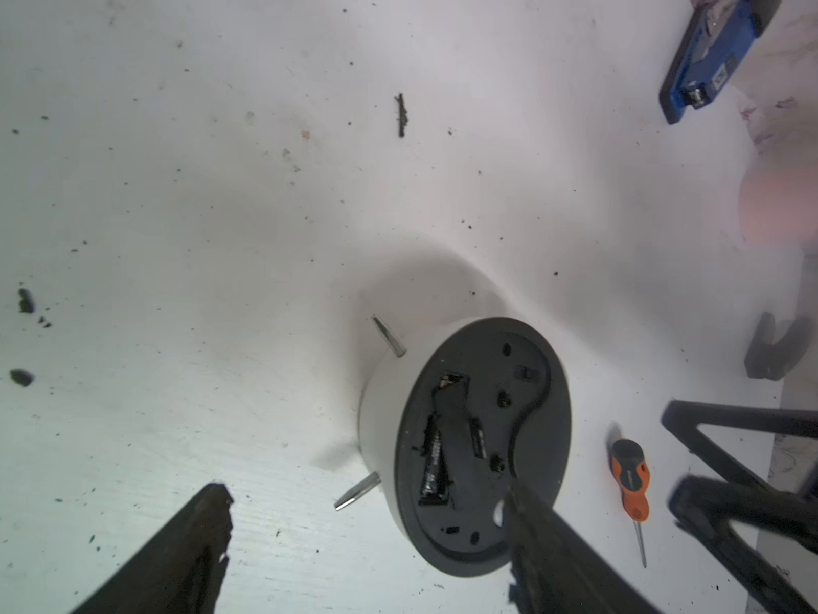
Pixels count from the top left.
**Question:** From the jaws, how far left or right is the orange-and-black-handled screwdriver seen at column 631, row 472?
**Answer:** Right: 9.0 in.

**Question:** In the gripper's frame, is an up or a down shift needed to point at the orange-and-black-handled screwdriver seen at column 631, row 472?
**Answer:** Down.

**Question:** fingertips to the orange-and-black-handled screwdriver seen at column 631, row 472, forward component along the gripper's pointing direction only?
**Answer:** 5.6 in.

